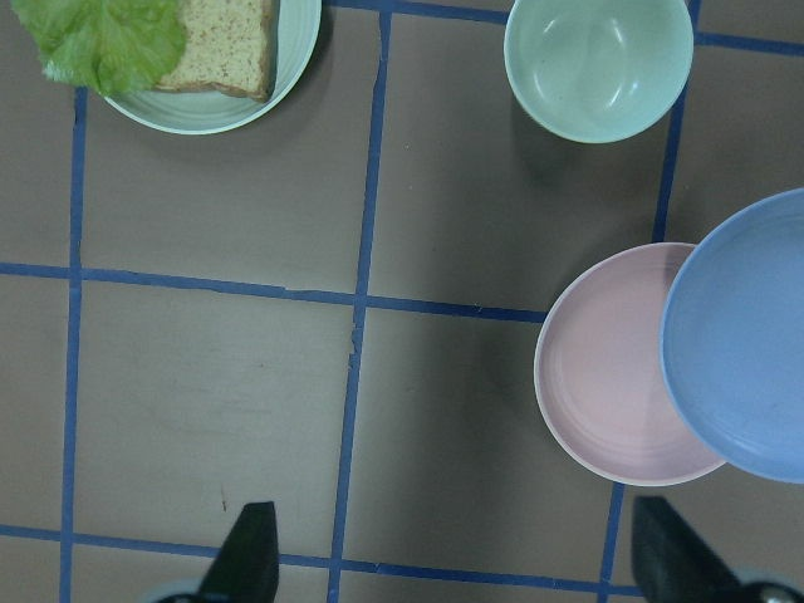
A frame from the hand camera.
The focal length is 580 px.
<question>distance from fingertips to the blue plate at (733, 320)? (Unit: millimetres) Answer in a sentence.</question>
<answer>I'd put it at 394 millimeters.</answer>
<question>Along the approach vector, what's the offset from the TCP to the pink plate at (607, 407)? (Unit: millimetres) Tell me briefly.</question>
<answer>Roughly 334 millimeters.</answer>
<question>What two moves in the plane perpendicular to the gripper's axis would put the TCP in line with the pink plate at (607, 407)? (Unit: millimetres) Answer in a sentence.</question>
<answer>The gripper should go 161 millimeters to the right and 68 millimeters down.</answer>
